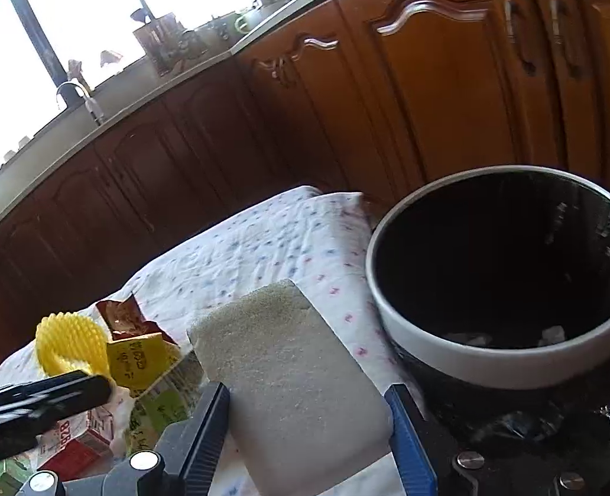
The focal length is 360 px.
- Estimate depth: the white sponge @ (291, 387). I need it in centimeters. No need to be exact. Tell me briefly.
- I'd estimate 11 cm.
- Estimate how far the white sponge @ (291, 387) lies from pixel (419, 195) in the physical scene. I need it in centimeters. No need to be exact. Tell me briefly.
- Close to 22 cm.
- Need the farther of pixel (199, 253) and pixel (408, 63) from the camera. Tell me briefly.
- Pixel (408, 63) is the farther one.
- Report the depth value at pixel (86, 68). I need it in centimeters. No need to be exact. Tell me briefly.
- Somewhere near 161 cm.
